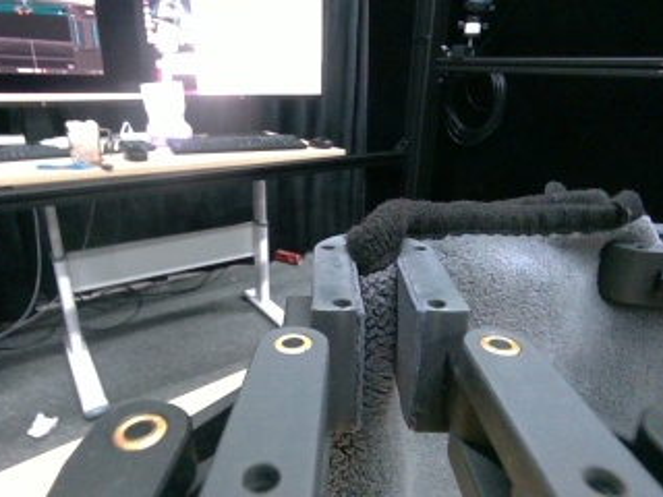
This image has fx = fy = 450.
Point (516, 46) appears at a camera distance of 1.29 m.
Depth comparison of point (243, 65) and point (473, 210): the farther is point (243, 65).
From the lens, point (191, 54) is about 1.52 m away.
